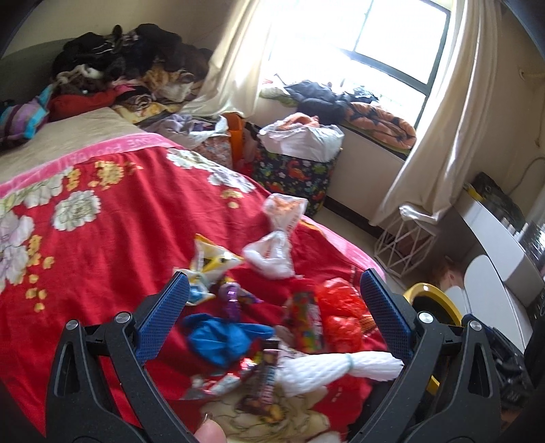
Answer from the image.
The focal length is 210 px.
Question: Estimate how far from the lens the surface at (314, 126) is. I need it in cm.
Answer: 114.1 cm

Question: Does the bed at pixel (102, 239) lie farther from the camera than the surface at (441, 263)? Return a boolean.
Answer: false

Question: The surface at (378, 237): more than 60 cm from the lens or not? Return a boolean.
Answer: true

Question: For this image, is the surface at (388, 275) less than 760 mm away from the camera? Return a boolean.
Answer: false

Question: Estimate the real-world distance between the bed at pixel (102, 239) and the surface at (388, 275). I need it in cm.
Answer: 145.2 cm

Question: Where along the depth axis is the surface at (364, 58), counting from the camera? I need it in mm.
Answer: 1541 mm

